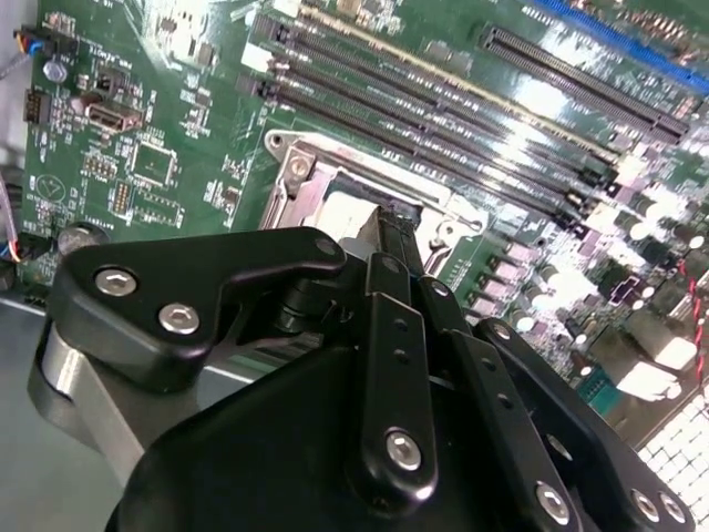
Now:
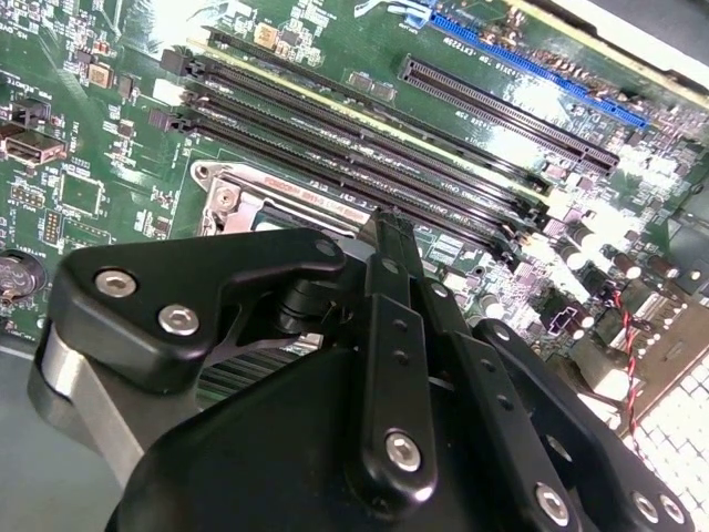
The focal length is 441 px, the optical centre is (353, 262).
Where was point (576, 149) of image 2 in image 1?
[648, 117]
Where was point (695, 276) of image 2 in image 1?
out of view
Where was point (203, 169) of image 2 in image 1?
[277, 138]
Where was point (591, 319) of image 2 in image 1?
[651, 289]
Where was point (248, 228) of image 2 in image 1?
[319, 199]
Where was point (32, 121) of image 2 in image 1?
[114, 89]
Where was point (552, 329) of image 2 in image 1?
[613, 299]
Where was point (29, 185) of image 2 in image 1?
[102, 155]
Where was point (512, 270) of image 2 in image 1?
[578, 240]
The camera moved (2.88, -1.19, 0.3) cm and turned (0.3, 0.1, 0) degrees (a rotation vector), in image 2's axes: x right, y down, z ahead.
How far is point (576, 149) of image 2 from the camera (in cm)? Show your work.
Match in image 1: (648, 117)
Lens distortion: small
Without the rotation = (648, 117) rotated by (-0.3, -0.1, 0) degrees = (646, 120)
Parallax in x = 646 - 576 = 70 px
Pixels from centre = 646 - 353 = 293 px
Depth = (focal length * move right - pixels from centre * move ahead) / parallax = (441 * 2.88 - 293 * 0.3) / 70 = (1270.08 - 87.9) / 70 = 1182.18 / 70 = 16.9 cm
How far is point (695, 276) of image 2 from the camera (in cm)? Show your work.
Match in image 1: out of view, so can't triangulate
Depth by eye ≈ 18.4 cm
